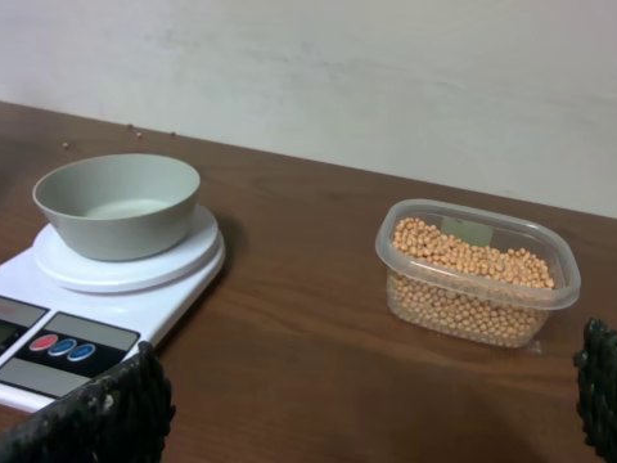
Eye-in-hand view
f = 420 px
[INFO] fingertip-to-scale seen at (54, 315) distance: 29 centimetres
[INFO] gripper lateral delta to the bowl seen at (115, 199): 23 centimetres to the left
[INFO] measured depth of the bowl seen at (115, 199): 38 centimetres
